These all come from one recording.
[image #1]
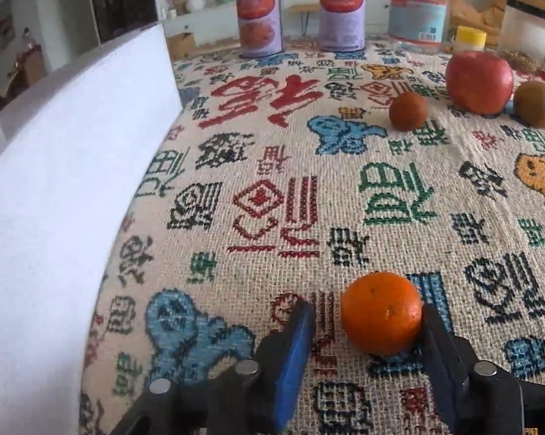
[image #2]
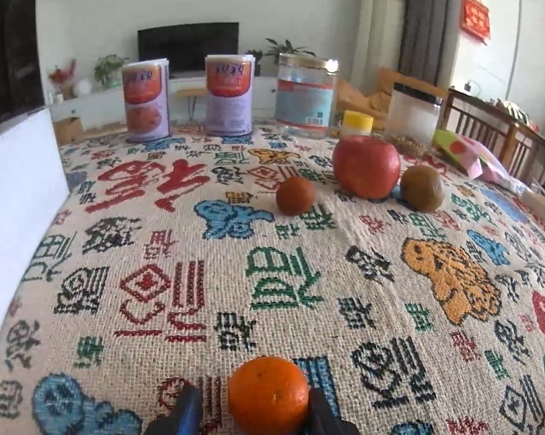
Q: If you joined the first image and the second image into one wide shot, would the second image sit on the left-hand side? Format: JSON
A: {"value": "no"}
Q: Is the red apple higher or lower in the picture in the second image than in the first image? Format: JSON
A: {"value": "lower"}
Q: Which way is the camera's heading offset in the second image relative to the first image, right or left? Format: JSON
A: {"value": "right"}
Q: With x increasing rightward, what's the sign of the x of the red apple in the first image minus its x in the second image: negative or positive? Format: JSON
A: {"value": "positive"}
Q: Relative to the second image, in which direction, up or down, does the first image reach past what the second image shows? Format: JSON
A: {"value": "down"}
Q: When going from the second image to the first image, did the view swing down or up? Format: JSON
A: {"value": "down"}
